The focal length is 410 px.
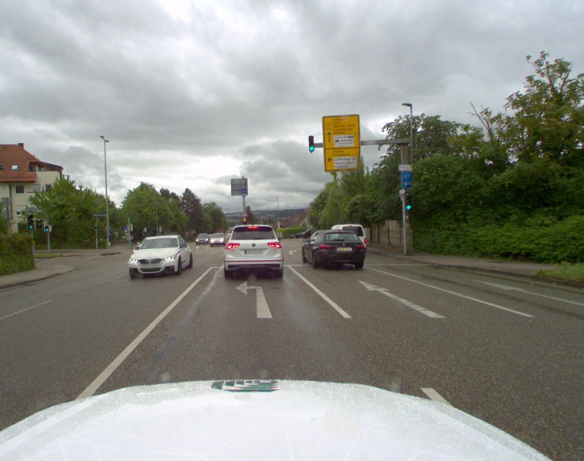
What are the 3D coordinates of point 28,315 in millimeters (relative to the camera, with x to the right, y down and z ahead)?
(-5186, 1651, 7340)

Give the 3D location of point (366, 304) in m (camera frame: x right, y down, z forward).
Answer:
(1.38, 1.41, 8.14)

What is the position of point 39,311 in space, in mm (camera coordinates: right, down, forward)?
(-5207, 1651, 7740)

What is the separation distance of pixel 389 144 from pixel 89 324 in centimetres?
2211

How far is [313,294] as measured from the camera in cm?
916

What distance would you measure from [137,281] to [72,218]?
127 feet

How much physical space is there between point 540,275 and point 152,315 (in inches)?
426

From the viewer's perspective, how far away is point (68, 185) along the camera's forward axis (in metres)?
45.7

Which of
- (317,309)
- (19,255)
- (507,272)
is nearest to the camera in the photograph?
(317,309)

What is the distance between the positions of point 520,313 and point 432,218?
16.0 metres

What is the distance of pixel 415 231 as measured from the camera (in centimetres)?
2543

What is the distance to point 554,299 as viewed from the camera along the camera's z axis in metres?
8.85

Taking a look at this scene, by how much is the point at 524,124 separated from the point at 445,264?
821 centimetres

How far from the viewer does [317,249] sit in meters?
14.9

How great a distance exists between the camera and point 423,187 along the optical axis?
21.2 metres

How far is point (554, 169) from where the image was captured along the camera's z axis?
19.4 metres

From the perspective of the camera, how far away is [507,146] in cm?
1960

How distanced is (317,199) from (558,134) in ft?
141

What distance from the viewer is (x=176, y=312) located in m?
7.12

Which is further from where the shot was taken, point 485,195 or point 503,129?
point 503,129

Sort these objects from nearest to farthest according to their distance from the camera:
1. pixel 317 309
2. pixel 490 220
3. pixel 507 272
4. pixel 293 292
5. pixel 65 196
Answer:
pixel 317 309, pixel 293 292, pixel 507 272, pixel 490 220, pixel 65 196

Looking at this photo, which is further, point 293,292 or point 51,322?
point 293,292

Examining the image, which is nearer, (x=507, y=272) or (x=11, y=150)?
(x=507, y=272)
